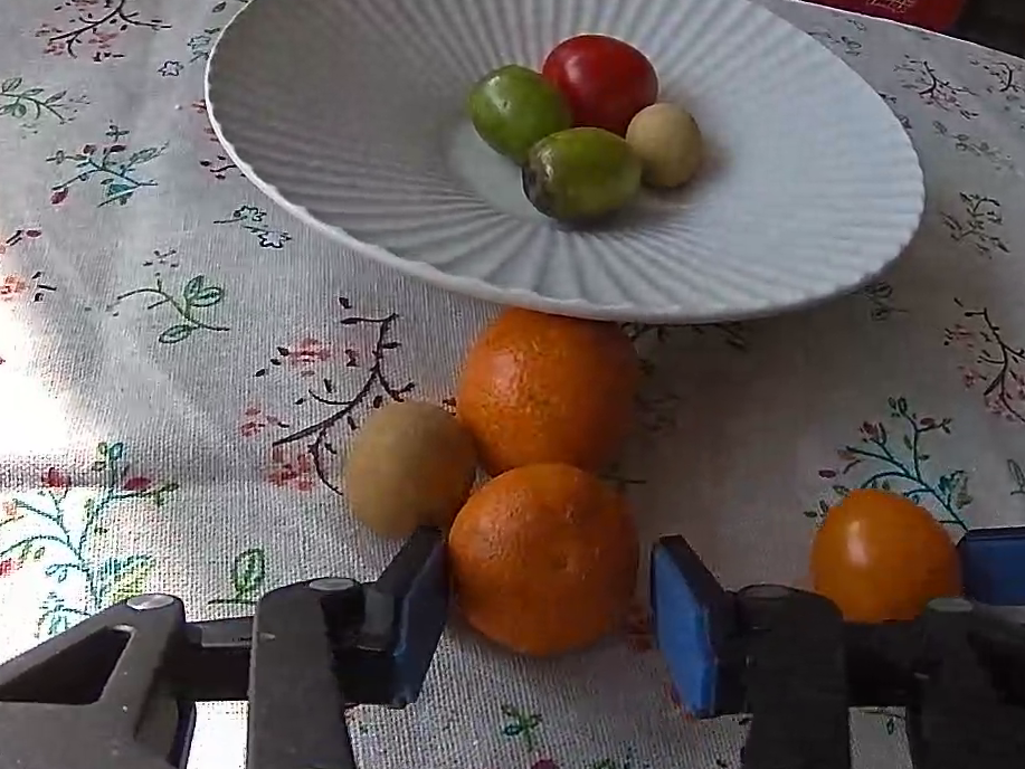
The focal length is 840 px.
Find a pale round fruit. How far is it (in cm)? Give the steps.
Position in the image: (664, 142)
Edge pixels: (651, 105), (684, 187)
Size in pixels = √((684 − 651)² + (187 − 105)²) = 88 px
Actual size ≈ 2.7 cm
Depth = focal length × actual size ÷ size in pixels = 840 × 2.7 ÷ 88 = 25.8 cm
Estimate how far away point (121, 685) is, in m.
0.073
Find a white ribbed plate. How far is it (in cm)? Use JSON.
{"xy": [373, 64], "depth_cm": 25.1}
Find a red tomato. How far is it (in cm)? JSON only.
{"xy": [599, 81], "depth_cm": 25.0}
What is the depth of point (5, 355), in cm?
17.4
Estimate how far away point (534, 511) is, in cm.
14.7
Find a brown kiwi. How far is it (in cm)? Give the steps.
Position in the image: (409, 466)
Edge pixels: (369, 529), (448, 410)
Size in pixels = √((448 − 369)² + (529 − 410)²) = 143 px
Actual size ≈ 2.8 cm
Depth = focal length × actual size ÷ size in pixels = 840 × 2.8 ÷ 143 = 16.4 cm
